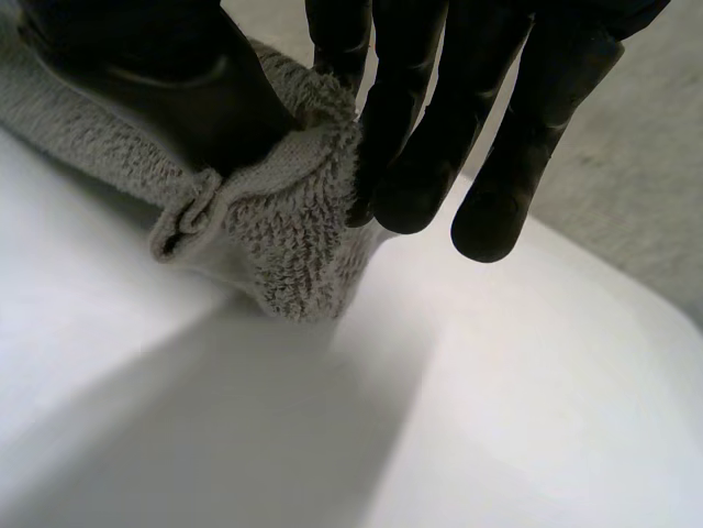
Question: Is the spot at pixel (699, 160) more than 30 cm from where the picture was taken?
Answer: yep

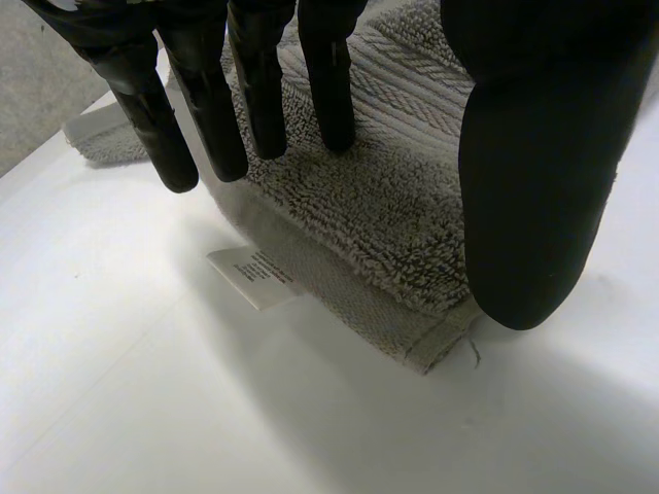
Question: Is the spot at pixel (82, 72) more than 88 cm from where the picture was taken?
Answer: nope

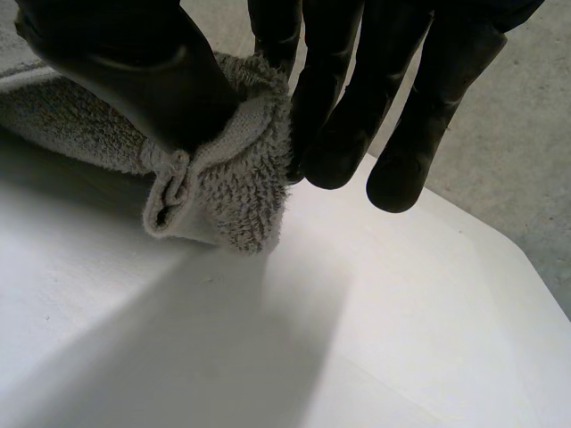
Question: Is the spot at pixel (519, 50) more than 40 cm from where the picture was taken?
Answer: yep

